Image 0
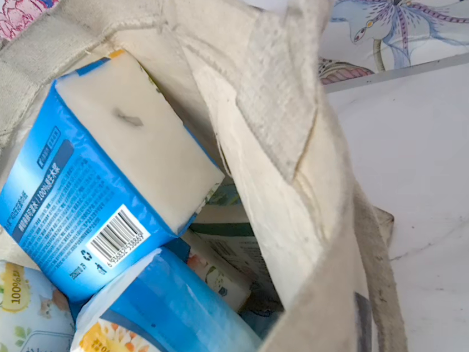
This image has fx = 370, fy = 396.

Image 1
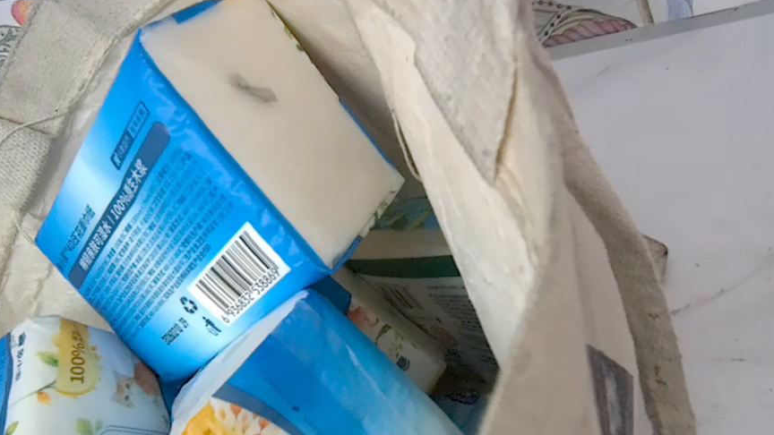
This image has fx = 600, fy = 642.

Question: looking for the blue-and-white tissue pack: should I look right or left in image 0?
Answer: left

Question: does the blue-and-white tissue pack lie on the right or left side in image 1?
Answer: left

